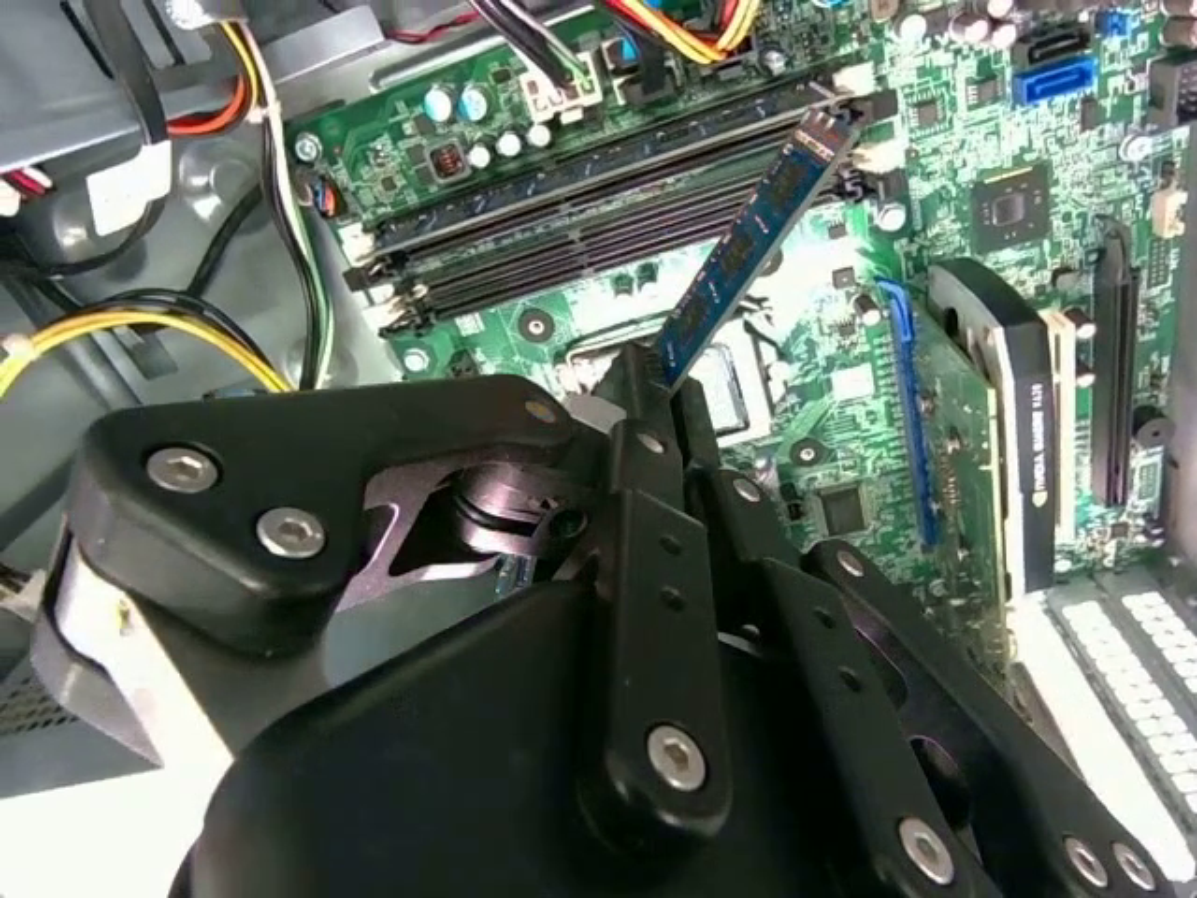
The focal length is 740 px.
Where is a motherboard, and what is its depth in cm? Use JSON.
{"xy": [937, 375], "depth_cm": 20.7}
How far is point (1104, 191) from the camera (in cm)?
21.2
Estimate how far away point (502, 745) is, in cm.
6.7
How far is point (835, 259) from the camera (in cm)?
22.8
